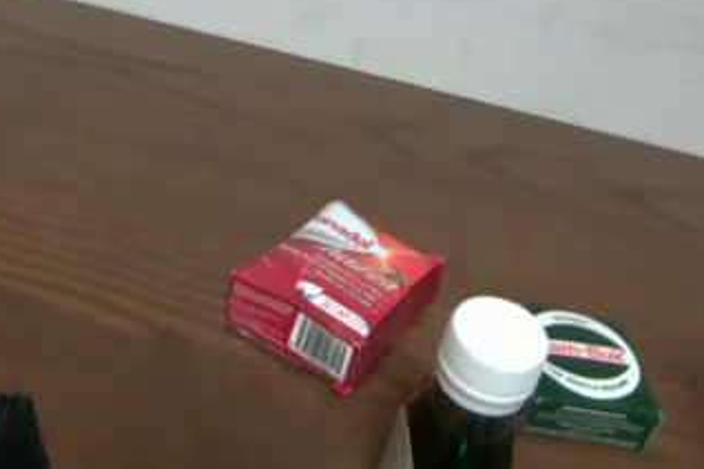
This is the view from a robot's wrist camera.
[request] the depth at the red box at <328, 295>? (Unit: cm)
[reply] 31.8 cm.
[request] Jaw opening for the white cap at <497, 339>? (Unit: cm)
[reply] 2.9 cm.
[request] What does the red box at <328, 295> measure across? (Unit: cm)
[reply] 7.3 cm.
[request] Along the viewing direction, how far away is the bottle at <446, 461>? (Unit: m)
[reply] 0.214 m.
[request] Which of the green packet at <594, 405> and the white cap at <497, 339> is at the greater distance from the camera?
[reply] The green packet.
